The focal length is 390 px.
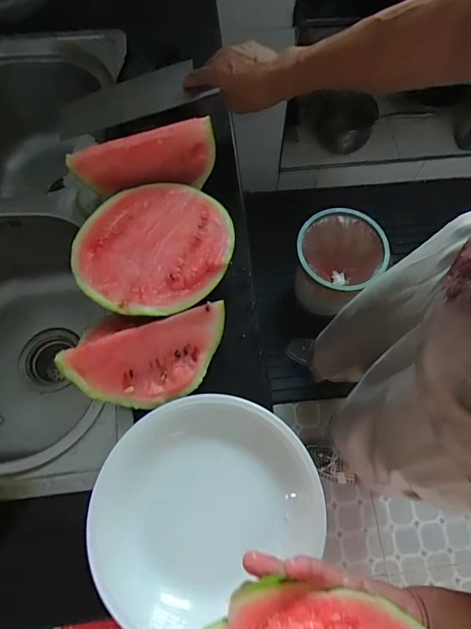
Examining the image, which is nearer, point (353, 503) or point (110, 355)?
point (110, 355)

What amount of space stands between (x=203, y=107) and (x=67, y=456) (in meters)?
0.49

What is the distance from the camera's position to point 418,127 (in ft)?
4.26

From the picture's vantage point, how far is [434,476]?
398mm

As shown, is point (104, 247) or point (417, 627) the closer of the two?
point (417, 627)

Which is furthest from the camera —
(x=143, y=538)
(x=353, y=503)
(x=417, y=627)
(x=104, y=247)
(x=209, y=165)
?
(x=353, y=503)

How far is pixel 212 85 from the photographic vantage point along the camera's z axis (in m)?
0.51

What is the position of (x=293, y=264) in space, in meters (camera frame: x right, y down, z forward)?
(0.212, -0.184, 1.418)

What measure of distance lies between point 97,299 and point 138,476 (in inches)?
7.43

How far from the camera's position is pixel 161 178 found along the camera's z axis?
49.8 cm

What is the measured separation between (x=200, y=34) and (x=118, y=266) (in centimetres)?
96.7

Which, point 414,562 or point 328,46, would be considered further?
point 414,562

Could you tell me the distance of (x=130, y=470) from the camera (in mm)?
408

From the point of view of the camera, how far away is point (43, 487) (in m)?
0.43

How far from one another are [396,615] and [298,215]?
136.8 centimetres

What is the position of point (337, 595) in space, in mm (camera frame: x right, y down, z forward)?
(79, 216, 297)

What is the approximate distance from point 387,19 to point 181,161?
0.26 meters

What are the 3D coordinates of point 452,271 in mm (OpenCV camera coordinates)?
(239, -48, 420)

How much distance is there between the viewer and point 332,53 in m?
0.41

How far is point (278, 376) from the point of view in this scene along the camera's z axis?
1233 millimetres

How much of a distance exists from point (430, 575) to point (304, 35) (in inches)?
53.81

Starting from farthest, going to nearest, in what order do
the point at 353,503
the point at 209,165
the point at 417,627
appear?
the point at 353,503 > the point at 209,165 > the point at 417,627

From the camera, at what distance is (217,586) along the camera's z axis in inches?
15.09
